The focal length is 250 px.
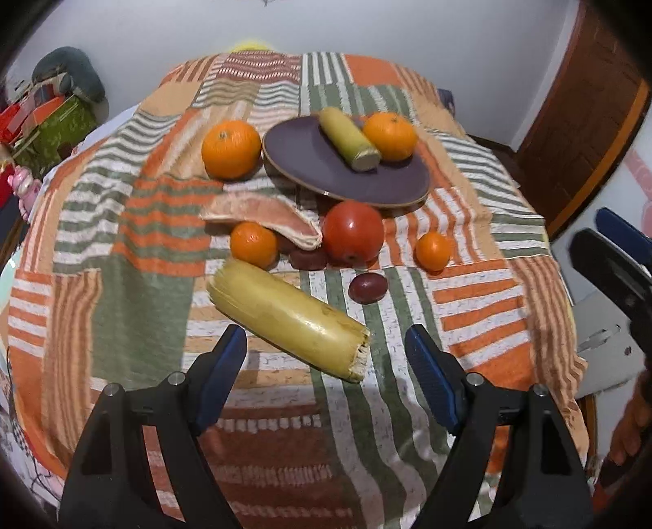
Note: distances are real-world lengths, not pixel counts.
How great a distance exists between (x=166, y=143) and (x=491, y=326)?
40.2cm

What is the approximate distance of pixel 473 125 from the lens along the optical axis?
1.44 meters

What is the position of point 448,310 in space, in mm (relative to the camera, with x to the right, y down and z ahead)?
(100, 40, 187)

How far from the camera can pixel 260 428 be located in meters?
0.11

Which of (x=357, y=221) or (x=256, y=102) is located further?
(x=256, y=102)

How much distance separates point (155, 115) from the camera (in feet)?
0.93

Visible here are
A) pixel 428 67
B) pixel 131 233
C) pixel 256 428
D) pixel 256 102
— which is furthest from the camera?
pixel 428 67

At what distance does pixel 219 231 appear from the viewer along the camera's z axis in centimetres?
19.5

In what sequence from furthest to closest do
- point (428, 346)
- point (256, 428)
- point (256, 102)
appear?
point (256, 102)
point (256, 428)
point (428, 346)

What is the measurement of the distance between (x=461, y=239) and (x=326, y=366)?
0.19 meters

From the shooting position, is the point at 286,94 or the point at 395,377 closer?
the point at 395,377

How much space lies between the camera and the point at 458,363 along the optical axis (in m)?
0.08

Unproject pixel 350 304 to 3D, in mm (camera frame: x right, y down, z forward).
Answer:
(17, 30, 175)

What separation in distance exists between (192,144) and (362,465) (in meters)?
0.35

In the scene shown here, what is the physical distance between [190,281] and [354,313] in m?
0.12

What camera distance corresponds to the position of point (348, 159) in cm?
24.9

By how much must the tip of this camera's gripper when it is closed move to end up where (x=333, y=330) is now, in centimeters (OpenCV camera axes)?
(0.4, 0.2, 0.3)

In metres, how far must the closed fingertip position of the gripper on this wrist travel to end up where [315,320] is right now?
0.008

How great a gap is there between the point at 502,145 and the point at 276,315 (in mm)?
2341

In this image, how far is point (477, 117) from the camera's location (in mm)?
1363

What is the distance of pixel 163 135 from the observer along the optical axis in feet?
0.83

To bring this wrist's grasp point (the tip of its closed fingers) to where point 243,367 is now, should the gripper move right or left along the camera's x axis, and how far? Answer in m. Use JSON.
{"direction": "left", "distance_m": 0.052}

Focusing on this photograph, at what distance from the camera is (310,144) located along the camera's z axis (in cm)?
26.9

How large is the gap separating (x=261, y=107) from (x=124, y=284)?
0.32 meters

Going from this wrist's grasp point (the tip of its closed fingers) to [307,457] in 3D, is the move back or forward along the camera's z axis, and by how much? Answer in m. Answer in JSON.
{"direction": "back", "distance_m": 0.026}

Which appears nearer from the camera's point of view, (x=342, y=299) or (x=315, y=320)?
(x=315, y=320)

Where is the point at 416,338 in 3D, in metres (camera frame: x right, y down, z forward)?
(0.037, 0.031, 0.095)
